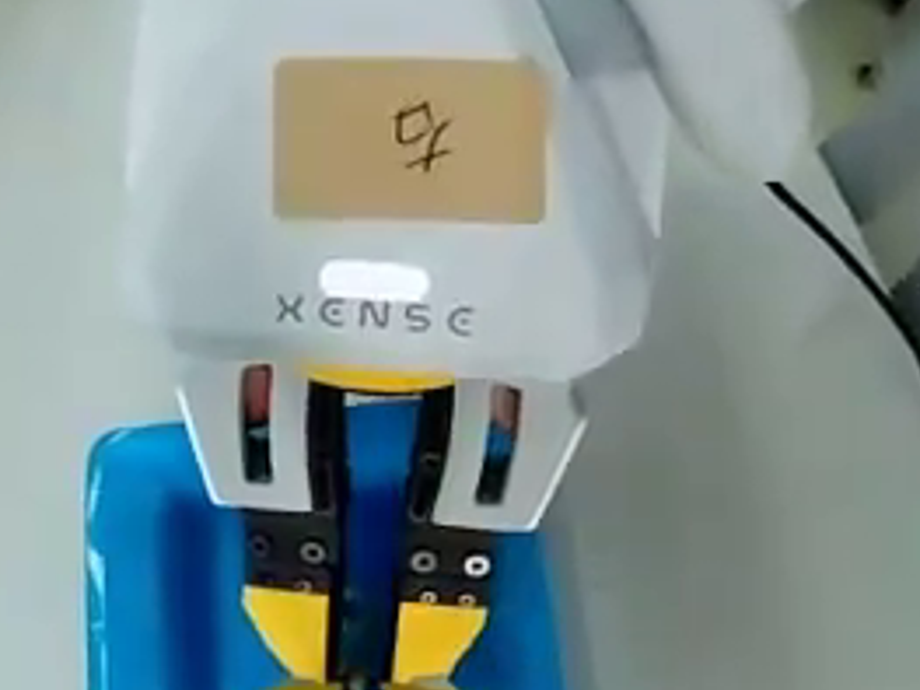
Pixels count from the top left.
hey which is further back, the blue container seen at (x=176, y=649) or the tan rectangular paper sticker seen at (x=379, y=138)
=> the blue container
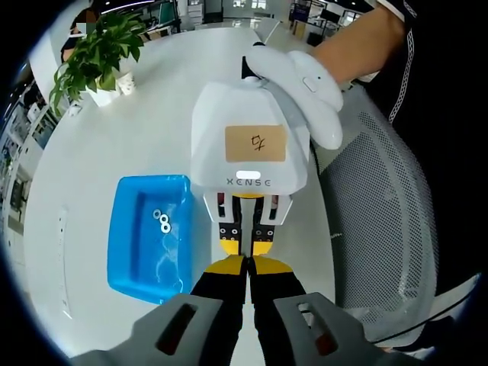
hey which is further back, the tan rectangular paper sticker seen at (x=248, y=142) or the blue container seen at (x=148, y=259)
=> the blue container
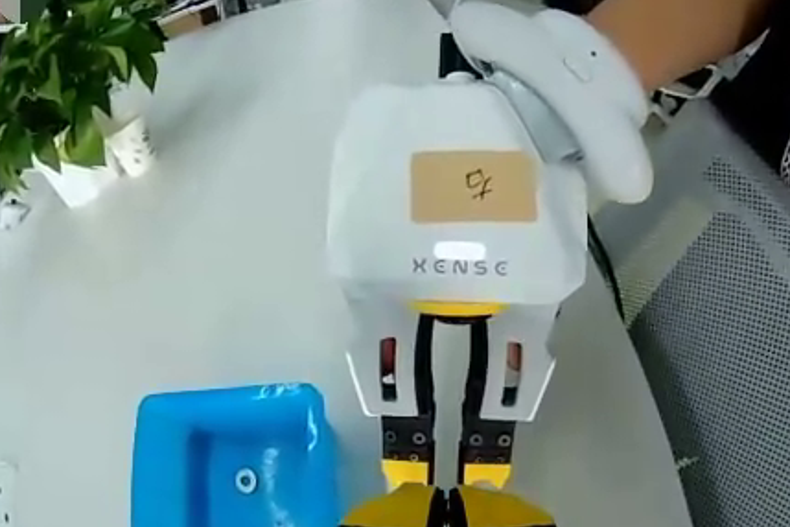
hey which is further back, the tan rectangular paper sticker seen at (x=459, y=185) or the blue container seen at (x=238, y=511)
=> the blue container
